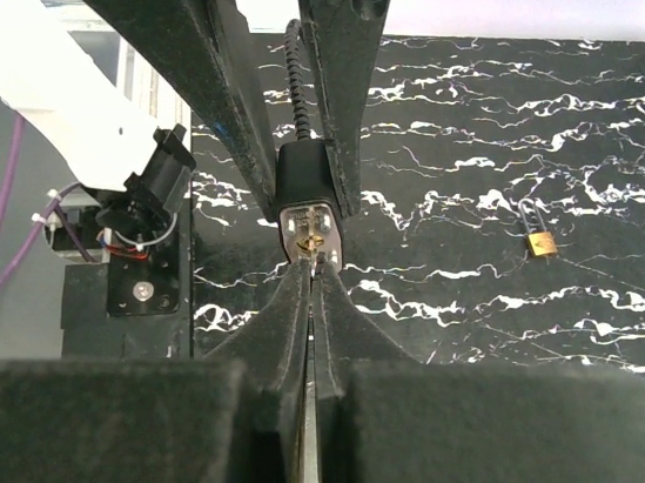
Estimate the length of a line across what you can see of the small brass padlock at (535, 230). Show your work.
Actual size ~ 7.6 cm
Opposite edges: (523, 198), (545, 255)
Size in pixels = sqrt((545 - 523)**2 + (255 - 198)**2) = 61 px
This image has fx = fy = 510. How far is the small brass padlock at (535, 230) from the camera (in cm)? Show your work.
Distance = focal length * actual size / size in pixels = 510 * 7.6 / 61 = 63.5 cm
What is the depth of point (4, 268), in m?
0.504
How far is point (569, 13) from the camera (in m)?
0.743
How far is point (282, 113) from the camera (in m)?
0.627
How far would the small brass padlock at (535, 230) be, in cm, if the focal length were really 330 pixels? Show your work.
Distance = focal length * actual size / size in pixels = 330 * 7.6 / 61 = 41.1 cm
